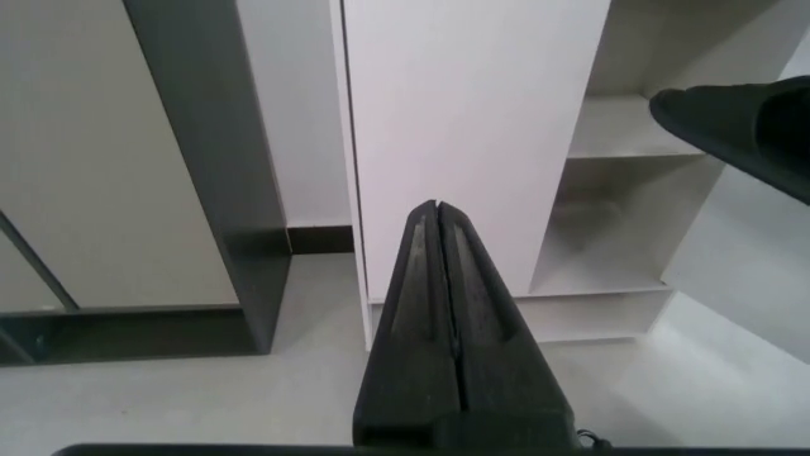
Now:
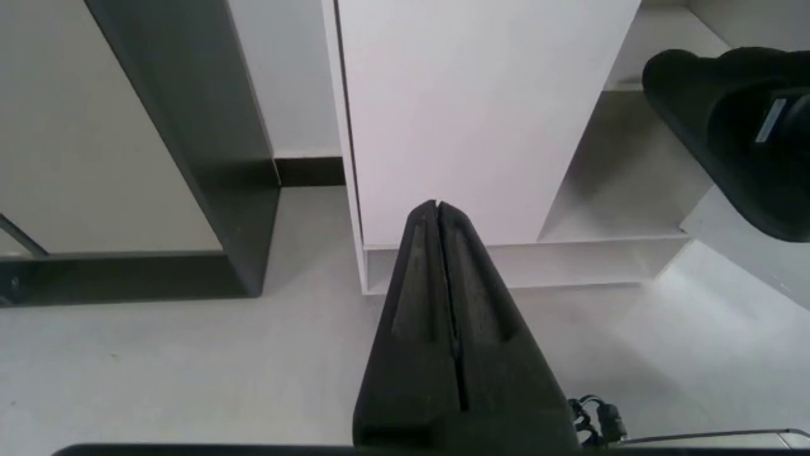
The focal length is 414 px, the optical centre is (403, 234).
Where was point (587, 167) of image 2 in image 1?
[572, 229]
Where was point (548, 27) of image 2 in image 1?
[516, 104]
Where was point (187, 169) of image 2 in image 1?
[216, 226]
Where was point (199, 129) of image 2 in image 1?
[227, 194]
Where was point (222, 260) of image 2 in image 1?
[237, 314]
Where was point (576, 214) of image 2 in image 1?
[566, 269]
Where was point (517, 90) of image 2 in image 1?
[496, 155]
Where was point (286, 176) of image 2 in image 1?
[297, 244]
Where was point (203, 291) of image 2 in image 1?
[215, 349]
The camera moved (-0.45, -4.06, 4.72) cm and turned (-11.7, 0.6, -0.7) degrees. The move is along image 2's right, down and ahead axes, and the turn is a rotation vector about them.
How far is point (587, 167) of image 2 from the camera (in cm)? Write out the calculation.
In image 1: (572, 229)
Lens distortion: small
Corrected for the turn = (572, 229) rotated by (11.7, -0.6, 0.7) degrees = (571, 145)
Shift in y = 145 − 167 = -22 px
Pixels from centre = 145 − 234 = -89 px
Depth = (focal length × move down − pixels from centre × move ahead) ÷ shift = (414 × (-4.06) − (-89) × 4.72) ÷ (-22) = (-1680.84 − (-420.08)) ÷ (-22) = -1260.76 ÷ (-22) = 57.3 cm
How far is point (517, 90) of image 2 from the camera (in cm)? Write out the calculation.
In image 1: (496, 155)
Lens distortion: small
Corrected for the turn = (496, 155) rotated by (11.7, -0.6, 0.7) degrees = (499, 64)
Shift in y = 64 − 90 = -26 px
Pixels from centre = 64 − 234 = -170 px
Depth = (focal length × move down − pixels from centre × move ahead) ÷ shift = (414 × (-4.06) − (-170) × 4.72) ÷ (-26) = (-1680.84 − (-802.4)) ÷ (-26) = -878.44 ÷ (-26) = 33.8 cm
